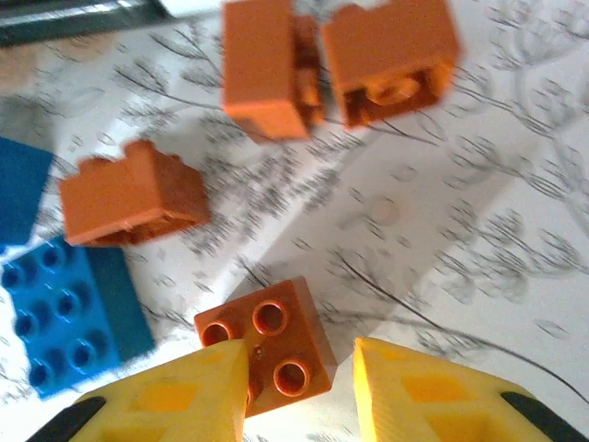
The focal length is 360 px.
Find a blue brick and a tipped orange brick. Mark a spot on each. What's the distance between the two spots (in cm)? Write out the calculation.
Blue brick: pixel (64, 314), depth ~ 11.0 cm
Tipped orange brick: pixel (134, 199), depth ~ 9.7 cm
Gap in the image plane ~ 4.4 cm
Depth gap = 11.0 - 9.7 = 1.3 cm
Straight-line distance = sqrt(gap in the image plane**2 + depth gap**2) = sqrt(4.4**2 + 1.3**2) = 4.6 cm
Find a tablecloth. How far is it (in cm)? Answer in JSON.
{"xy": [479, 231], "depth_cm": 10.8}
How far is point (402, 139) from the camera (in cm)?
11.5
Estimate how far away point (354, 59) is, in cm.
8.9
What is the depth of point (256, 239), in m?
0.122
